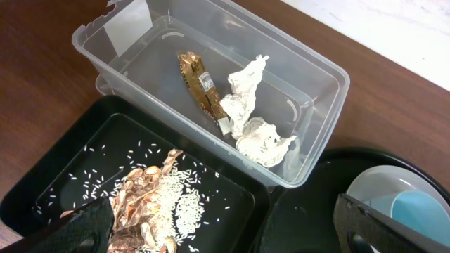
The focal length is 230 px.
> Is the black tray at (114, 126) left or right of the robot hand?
left
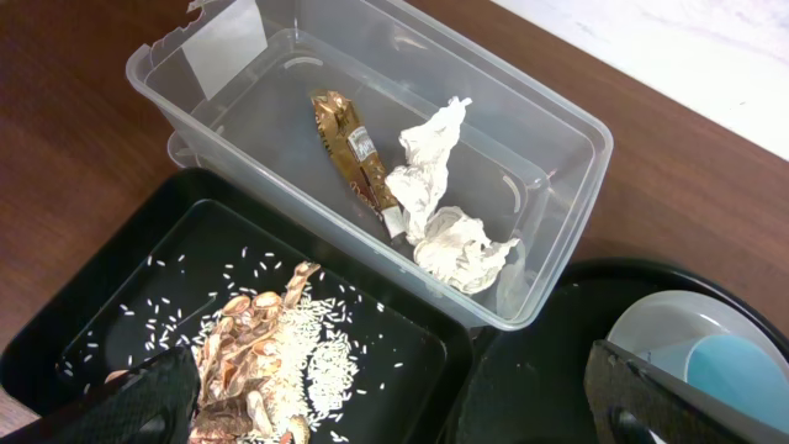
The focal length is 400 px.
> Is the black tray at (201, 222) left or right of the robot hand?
left
